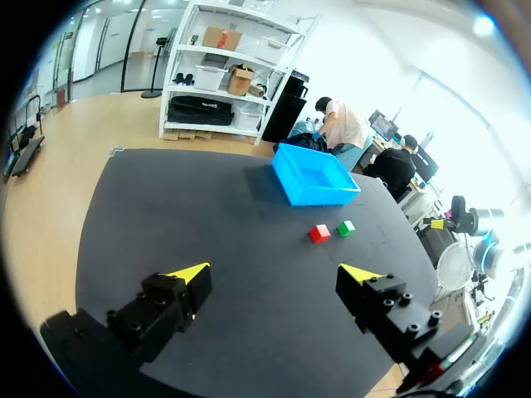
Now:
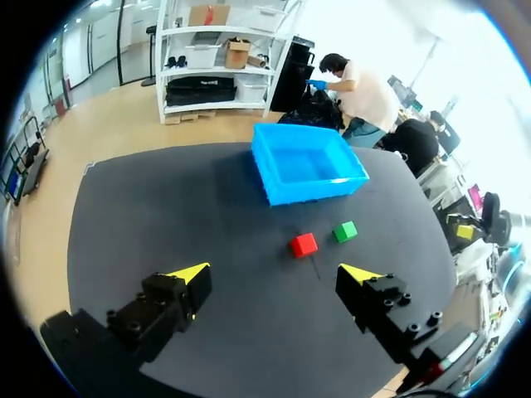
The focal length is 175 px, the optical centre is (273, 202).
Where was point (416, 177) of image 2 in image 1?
[396, 202]
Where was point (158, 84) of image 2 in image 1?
[163, 98]
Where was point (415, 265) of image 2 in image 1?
[400, 261]
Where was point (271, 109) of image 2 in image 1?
[263, 138]
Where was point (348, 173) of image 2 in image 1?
[345, 186]
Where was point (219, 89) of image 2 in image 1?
[218, 113]
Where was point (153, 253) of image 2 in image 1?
[196, 231]
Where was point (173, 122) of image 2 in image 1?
[171, 138]
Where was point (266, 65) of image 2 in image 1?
[264, 95]
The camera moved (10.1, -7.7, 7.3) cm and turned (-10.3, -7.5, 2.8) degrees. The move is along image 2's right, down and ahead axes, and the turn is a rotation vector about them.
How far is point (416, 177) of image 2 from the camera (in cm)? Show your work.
Match in image 1: (396, 202)
Lens distortion: too large to triangulate
Estimated depth ~ 162.7 cm
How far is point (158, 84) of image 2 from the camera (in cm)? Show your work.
Match in image 1: (163, 98)
Lens distortion: too large to triangulate
Estimated depth ~ 101.8 cm
